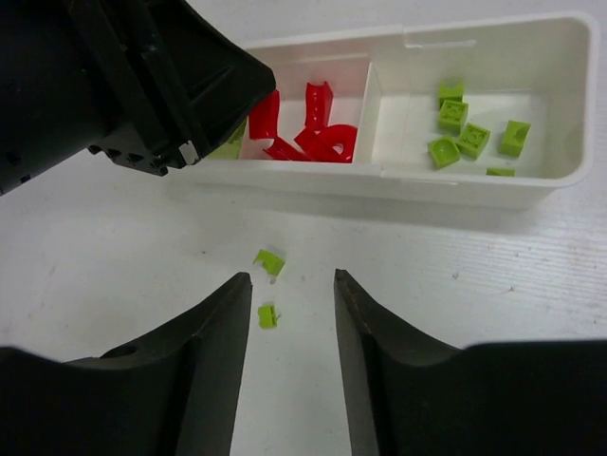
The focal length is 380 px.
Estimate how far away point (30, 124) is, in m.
0.123
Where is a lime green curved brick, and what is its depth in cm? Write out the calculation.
Position in the image: (453, 111)
Edges: (448, 130), (456, 101)
Apparent size = sqrt((456 - 448)^2 + (130 - 101)^2) = 30 px
Actual size: about 1.9 cm
Distance = focal length * actual size / apparent size = 380 * 1.9 / 30 = 24.1 cm
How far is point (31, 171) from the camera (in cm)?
13.4
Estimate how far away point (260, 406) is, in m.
0.267
